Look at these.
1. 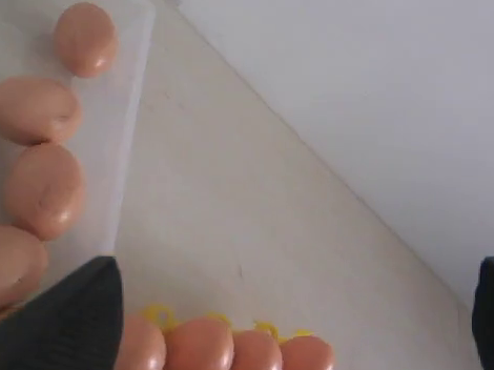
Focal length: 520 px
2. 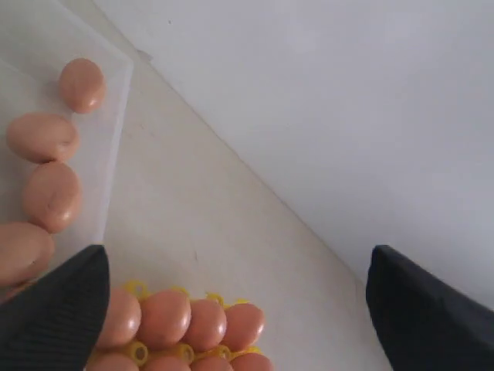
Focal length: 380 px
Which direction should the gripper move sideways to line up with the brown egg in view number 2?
Left
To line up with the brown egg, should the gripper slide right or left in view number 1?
Left
